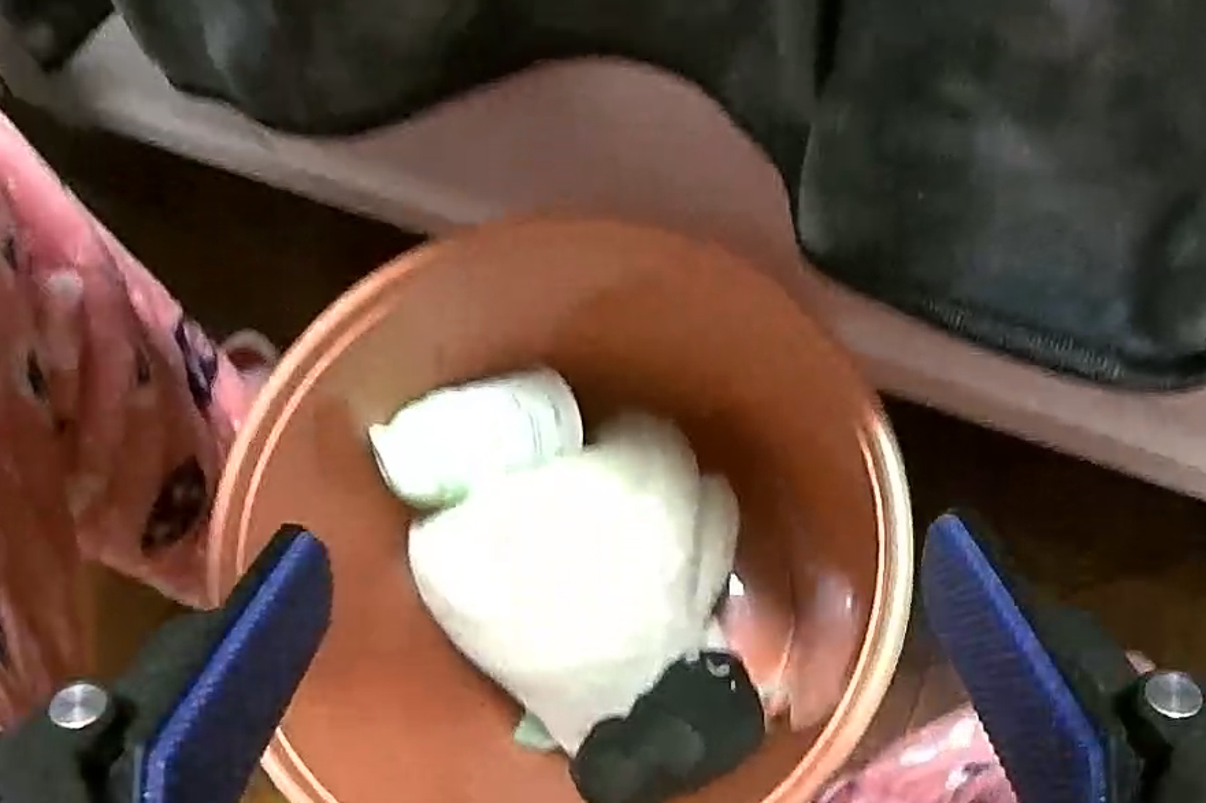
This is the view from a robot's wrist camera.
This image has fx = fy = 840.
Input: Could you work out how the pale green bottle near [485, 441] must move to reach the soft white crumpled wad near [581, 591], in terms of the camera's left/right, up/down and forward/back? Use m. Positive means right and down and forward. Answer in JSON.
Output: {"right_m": 0.04, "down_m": 0.05, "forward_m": -0.03}
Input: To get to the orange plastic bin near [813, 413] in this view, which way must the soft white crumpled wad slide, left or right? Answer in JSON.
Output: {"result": "right"}
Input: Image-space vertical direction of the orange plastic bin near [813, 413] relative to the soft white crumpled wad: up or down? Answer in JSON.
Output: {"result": "up"}
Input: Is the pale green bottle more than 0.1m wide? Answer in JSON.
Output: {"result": false}
